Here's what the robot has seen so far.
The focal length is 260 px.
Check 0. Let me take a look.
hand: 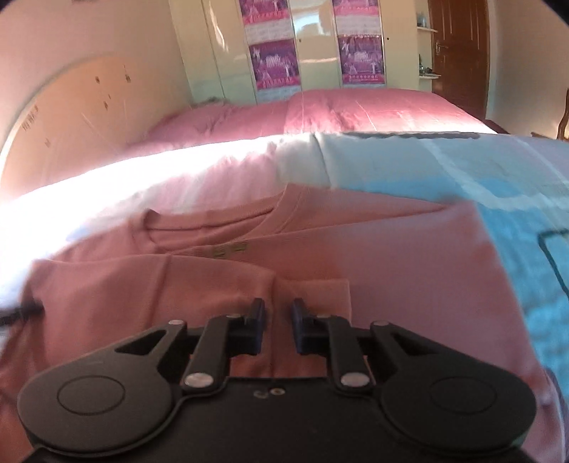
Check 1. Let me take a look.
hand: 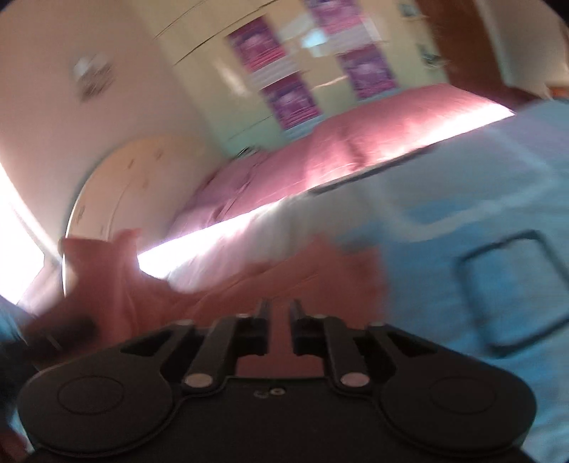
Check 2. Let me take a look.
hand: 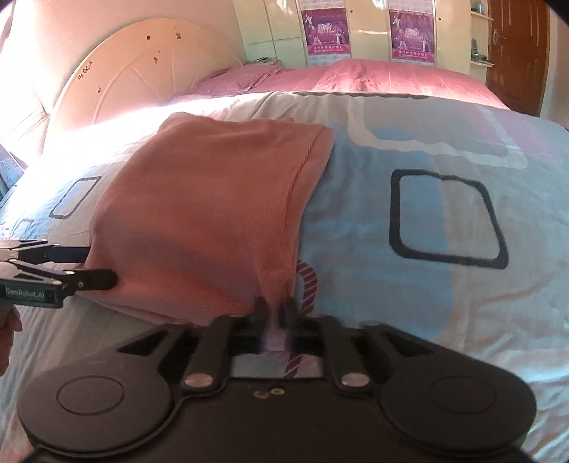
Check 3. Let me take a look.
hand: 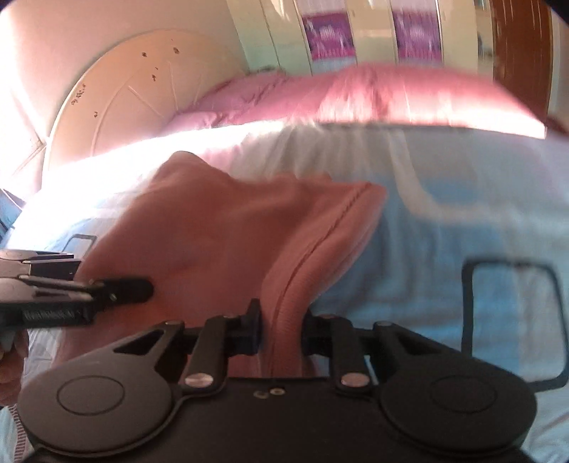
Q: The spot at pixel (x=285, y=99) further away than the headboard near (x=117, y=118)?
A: Yes
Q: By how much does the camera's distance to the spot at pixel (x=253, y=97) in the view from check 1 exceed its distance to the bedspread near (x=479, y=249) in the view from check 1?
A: 187.5 centimetres
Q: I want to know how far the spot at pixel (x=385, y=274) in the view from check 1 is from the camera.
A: 25.0 centimetres
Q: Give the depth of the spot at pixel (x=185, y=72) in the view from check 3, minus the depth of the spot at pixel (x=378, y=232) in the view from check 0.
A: 111.8 centimetres
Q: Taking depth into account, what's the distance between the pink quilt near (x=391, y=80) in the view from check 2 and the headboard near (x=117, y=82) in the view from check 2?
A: 135.7 centimetres
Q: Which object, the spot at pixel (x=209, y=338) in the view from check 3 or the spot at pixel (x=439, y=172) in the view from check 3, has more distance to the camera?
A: The spot at pixel (x=439, y=172) in the view from check 3
